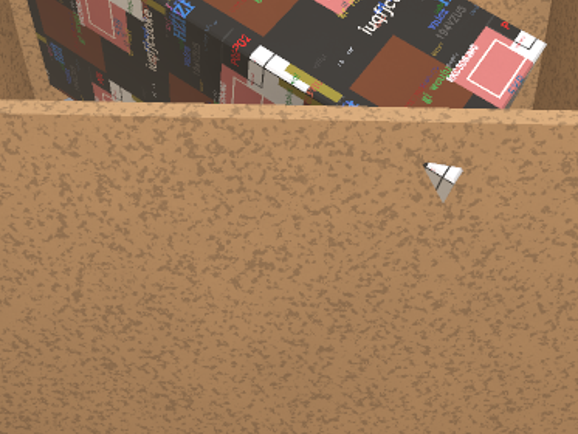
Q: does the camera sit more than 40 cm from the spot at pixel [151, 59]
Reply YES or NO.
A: NO.
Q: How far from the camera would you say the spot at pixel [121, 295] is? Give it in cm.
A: About 28.0 cm.
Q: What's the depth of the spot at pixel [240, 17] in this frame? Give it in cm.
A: About 25.0 cm.
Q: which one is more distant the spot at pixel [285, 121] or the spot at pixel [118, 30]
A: The spot at pixel [118, 30].
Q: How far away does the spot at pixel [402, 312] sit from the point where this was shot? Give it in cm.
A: About 27.3 cm.
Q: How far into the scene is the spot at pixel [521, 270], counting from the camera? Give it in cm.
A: About 25.6 cm.
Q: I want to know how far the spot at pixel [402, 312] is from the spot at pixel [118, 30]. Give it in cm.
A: About 14.0 cm.
